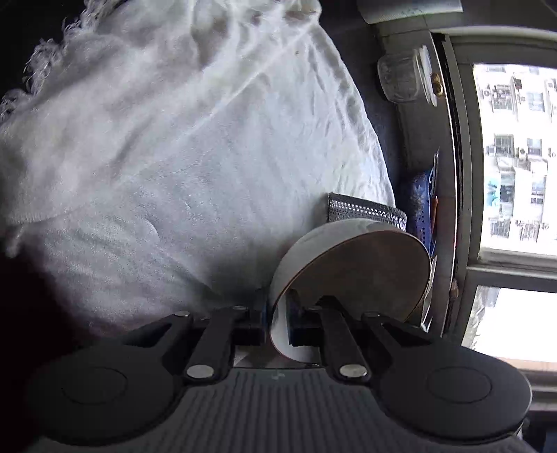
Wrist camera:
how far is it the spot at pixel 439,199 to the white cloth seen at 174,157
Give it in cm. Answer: around 50.0 centimetres
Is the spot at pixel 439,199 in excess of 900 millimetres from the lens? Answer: no
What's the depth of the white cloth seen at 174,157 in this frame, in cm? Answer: around 11.7 centimetres
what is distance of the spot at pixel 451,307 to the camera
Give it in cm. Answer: around 58.2 centimetres
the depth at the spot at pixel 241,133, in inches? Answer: around 5.8 inches
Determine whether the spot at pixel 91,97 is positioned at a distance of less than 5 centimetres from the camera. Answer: no
